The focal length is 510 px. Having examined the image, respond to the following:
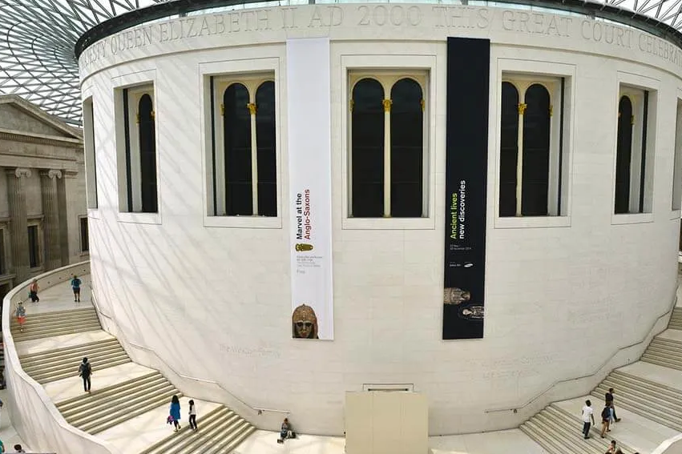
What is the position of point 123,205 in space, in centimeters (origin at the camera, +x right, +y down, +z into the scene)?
(-958, -94, 2325)

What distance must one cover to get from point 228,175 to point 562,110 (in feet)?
44.5

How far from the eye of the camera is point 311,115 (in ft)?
59.8

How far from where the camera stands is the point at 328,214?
1830 centimetres

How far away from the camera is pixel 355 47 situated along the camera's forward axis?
18.0 meters

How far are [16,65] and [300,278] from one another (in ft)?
135

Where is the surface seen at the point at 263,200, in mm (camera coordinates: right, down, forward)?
(-3001, -1025, 20180)

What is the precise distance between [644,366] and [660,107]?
11497 mm

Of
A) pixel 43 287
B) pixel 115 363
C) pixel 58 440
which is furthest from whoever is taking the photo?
pixel 43 287

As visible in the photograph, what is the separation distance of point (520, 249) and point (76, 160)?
128ft

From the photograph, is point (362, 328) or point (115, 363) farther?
point (115, 363)

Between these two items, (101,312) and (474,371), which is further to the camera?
(101,312)

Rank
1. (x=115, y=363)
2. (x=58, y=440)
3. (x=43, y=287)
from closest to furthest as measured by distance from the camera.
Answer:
1. (x=58, y=440)
2. (x=115, y=363)
3. (x=43, y=287)

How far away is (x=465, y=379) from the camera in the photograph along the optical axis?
1866cm

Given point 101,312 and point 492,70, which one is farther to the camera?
point 101,312

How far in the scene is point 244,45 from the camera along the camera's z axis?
1891cm

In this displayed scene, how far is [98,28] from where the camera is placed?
2373cm

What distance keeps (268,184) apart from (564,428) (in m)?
14.3

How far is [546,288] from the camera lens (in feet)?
62.8

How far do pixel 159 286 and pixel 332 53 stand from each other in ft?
38.3

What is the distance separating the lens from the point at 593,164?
19.6 metres

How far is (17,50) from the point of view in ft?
142

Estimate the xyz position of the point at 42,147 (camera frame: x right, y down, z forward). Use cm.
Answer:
(-2259, -600, 4052)
